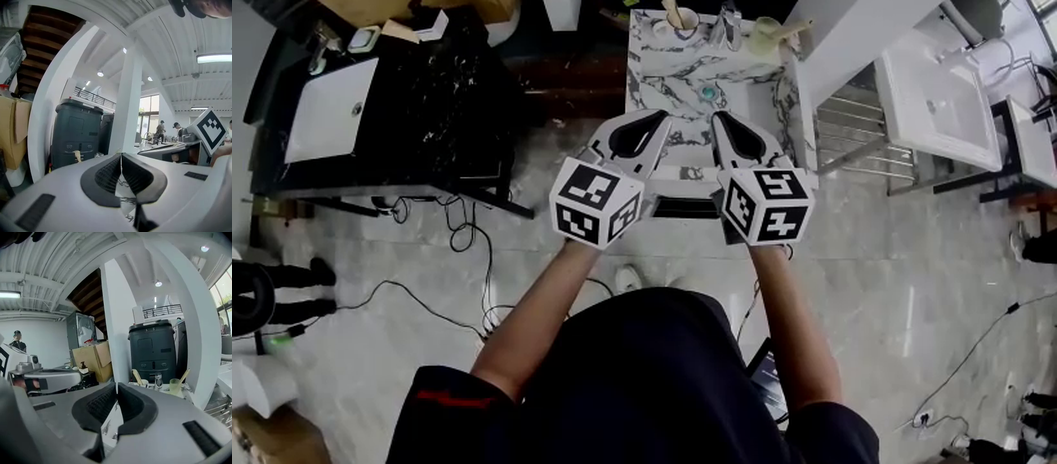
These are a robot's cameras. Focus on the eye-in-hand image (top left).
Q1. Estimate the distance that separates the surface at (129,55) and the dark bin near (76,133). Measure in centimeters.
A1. approximately 139.5 centimetres

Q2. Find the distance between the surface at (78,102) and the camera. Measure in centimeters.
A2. approximately 65.5 centimetres

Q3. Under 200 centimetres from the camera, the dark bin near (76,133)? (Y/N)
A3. Y

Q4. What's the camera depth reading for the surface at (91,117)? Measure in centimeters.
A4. approximately 81.0 centimetres

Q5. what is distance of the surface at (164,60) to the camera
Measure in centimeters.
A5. approximately 128.0 centimetres

